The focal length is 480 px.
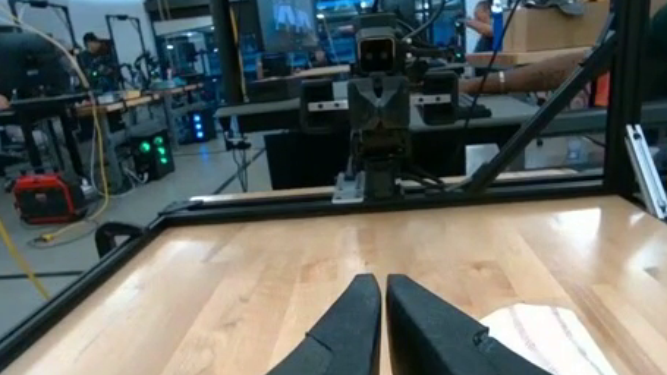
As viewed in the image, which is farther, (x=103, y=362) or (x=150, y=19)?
(x=150, y=19)

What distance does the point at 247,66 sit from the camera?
4.345 ft

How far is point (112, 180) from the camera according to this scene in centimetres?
469.5

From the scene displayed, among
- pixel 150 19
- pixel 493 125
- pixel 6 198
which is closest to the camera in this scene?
pixel 493 125

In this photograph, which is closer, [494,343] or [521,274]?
[494,343]

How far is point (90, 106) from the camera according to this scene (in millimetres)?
4497

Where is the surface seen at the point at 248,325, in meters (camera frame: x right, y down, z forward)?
(-0.089, 0.145, 0.489)

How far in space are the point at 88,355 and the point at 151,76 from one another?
549.0cm

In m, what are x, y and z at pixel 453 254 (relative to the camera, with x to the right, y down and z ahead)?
(0.155, 0.087, 0.606)

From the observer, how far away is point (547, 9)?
6.956ft

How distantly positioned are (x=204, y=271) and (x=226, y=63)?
77.0cm

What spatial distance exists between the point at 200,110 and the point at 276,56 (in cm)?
475.1

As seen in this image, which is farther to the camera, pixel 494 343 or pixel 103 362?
pixel 103 362

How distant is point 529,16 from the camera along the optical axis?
2137 mm

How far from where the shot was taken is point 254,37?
4.224 feet

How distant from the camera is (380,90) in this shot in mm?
601

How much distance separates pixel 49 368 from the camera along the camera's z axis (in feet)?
1.473

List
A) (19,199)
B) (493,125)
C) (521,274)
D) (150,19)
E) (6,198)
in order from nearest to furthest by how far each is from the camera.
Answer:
(521,274) → (493,125) → (19,199) → (6,198) → (150,19)

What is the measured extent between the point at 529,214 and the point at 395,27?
34.1cm

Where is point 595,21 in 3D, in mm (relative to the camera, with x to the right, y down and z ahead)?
(1149, -726, 2104)

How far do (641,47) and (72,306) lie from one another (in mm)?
846

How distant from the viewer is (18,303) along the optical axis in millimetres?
2659

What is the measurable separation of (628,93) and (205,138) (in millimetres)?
5707
